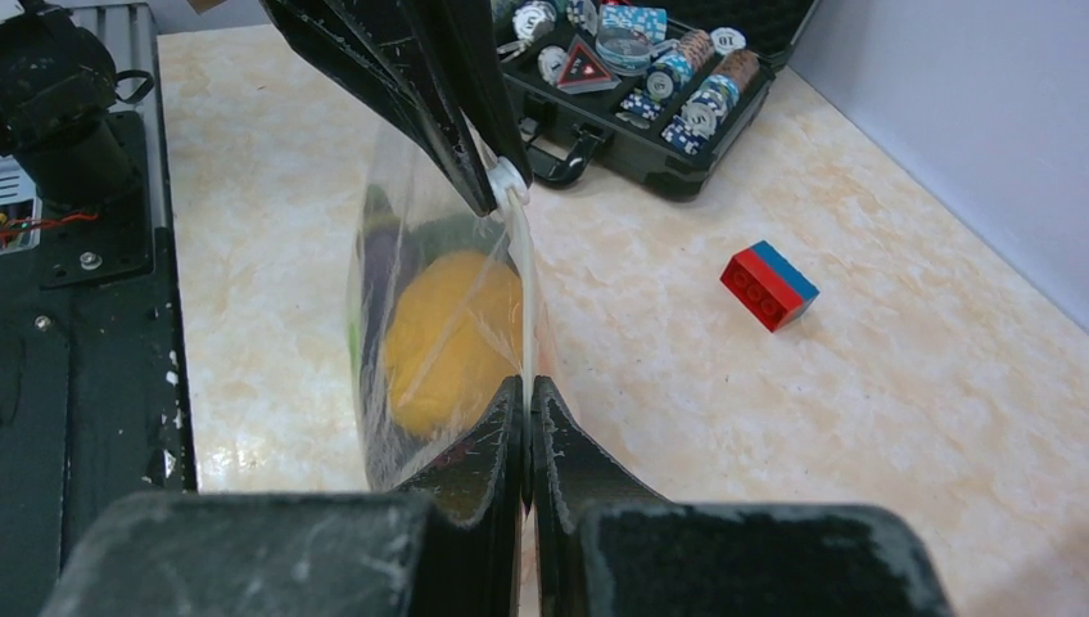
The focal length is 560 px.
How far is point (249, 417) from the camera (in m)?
0.363
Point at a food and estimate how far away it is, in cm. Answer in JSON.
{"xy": [451, 350], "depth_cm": 22.0}
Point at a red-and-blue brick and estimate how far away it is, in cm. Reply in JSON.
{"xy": [769, 286], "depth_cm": 43.7}
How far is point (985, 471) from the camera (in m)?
0.398
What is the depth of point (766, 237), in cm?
51.5
